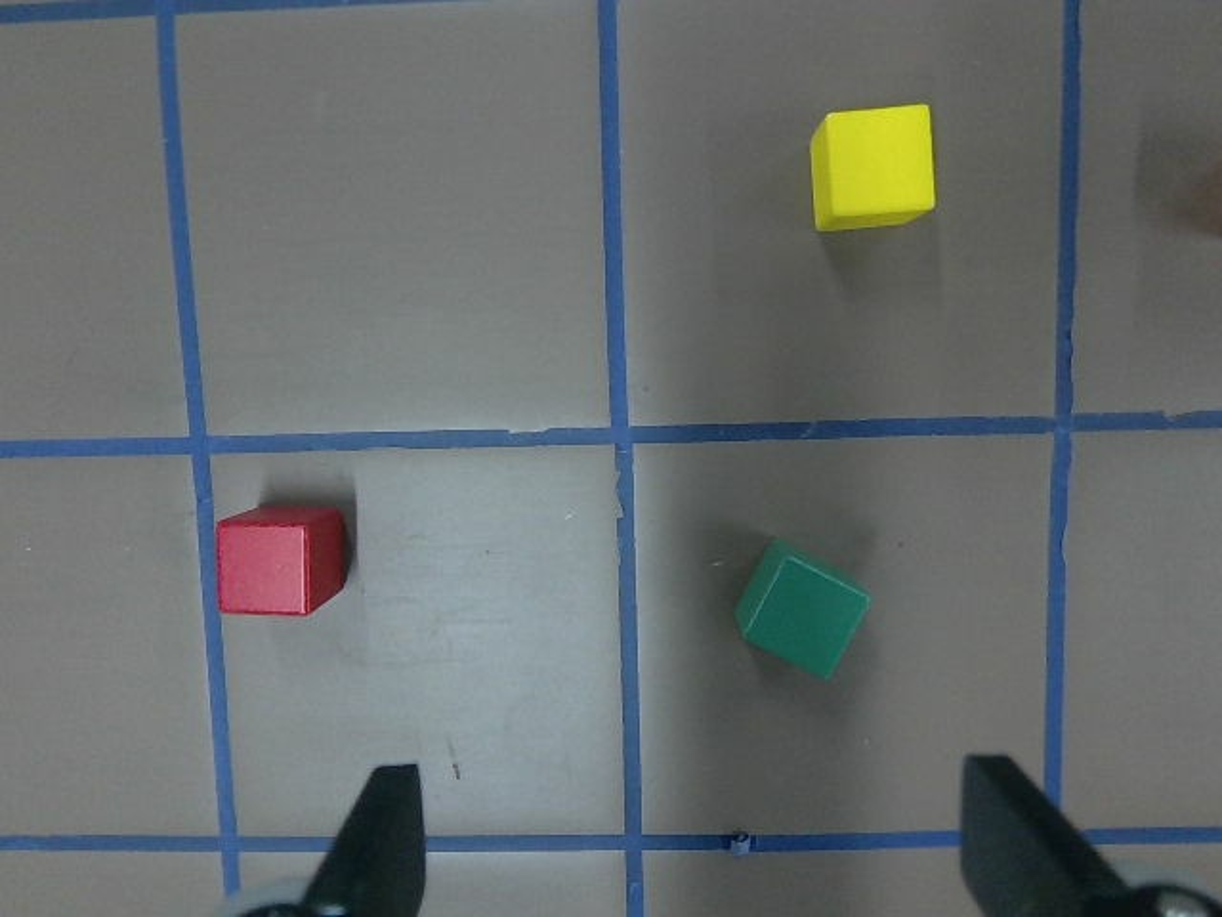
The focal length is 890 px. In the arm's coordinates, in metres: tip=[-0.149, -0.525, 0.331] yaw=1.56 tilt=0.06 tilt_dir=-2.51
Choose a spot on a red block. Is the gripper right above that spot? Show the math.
Red block: at (281, 554)
Spot straight below the gripper: (666, 526)
Gap right in the picture ≈ -0.199 m
Gap up in the picture ≈ -0.005 m
Picture right, in the arm's axes = (cos(yaw), sin(yaw)) = (cos(1.56), sin(1.56)) = (0.011, 1.000)
Picture up, in the arm's axes = (-sin(yaw), cos(yaw)) = (-1.000, 0.011)
Move = gap right × picture right + gap up × picture up = -0.199 × (0.011, 1.000) + (-0.005) × (-1.000, 0.011) = (0.003, -0.199) m
New position = tip + move = (-0.149, -0.525) + (0.003, -0.199) = (-0.146, -0.724) m
Length of the move = √(0.003² + (-0.199)²) = 0.199 m
Lined up (within 0.02 m)? 0.199 ≥ 0.02, so no
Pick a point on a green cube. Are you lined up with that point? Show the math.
Green cube: at (799, 612)
Spot straight below the gripper: (666, 526)
Gap right in the picture ≈ 0.066 m
Gap up in the picture ≈ -0.038 m
Picture right, in the arm's axes = (cos(yaw), sin(yaw)) = (cos(1.56), sin(1.56)) = (0.011, 1.000)
Picture up, in the arm's axes = (-sin(yaw), cos(yaw)) = (-1.000, 0.011)
Move = gap right × picture right + gap up × picture up = 0.066 × (0.011, 1.000) + (-0.038) × (-1.000, 0.011) = (0.039, 0.066) m
New position = tip + move = (-0.149, -0.525) + (0.039, 0.066) = (-0.110, -0.459) m
Length of the move = √(0.039² + 0.066²) = 0.077 m
Lined up (within 0.02 m)? 0.077 ≥ 0.02, so no
